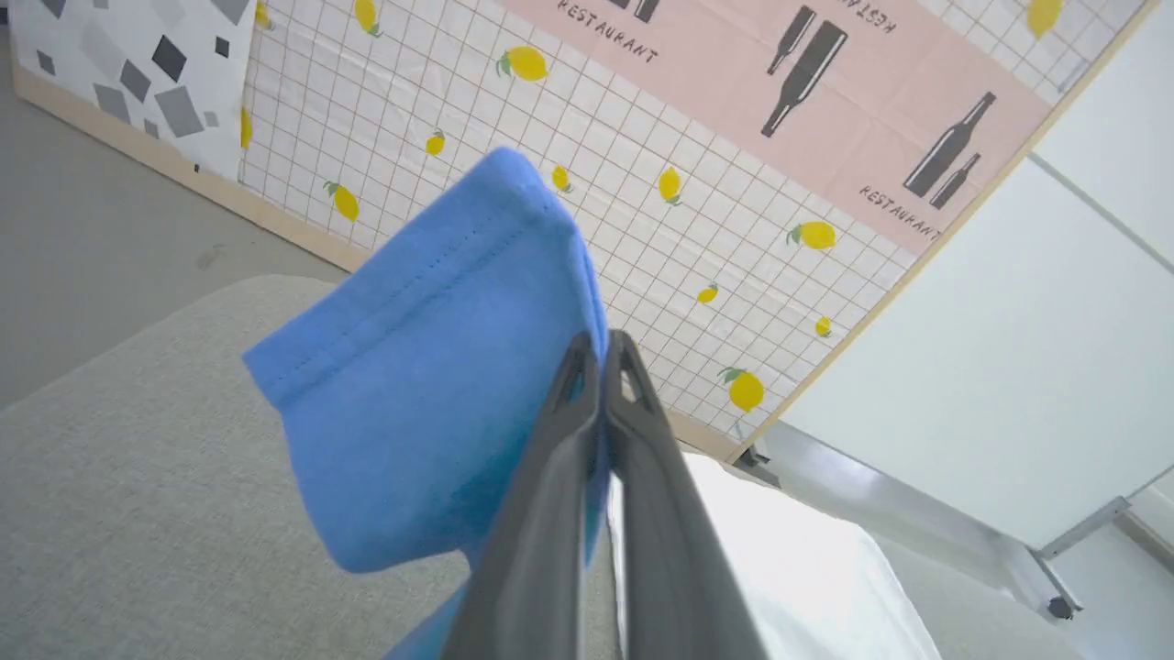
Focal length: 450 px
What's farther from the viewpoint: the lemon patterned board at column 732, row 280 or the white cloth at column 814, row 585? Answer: lemon patterned board
